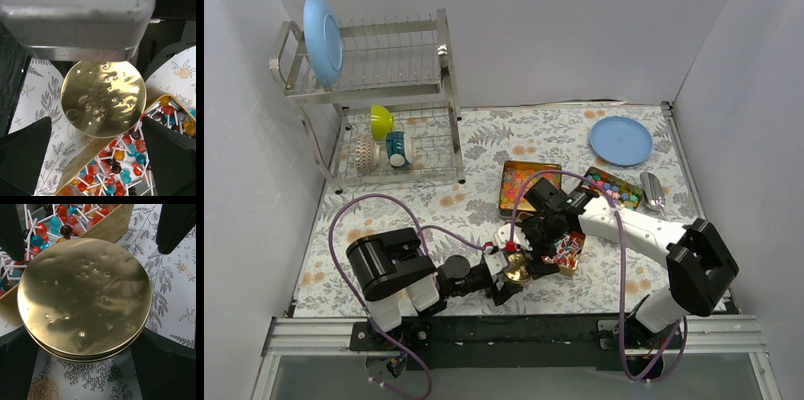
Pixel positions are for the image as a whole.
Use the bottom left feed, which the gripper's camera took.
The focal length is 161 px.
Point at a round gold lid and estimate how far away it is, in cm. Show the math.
Position in the image: (84, 297)
Endpoints: (22, 319), (149, 279)
Apparent size = sqrt((149 - 22)^2 + (319 - 279)^2) = 133 px
True size: about 7.8 cm
Distance = focal length * true size / apparent size = 161 * 7.8 / 133 = 9.4 cm
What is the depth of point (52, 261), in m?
0.105
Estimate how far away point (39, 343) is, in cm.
9.0
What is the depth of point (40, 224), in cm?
19.1
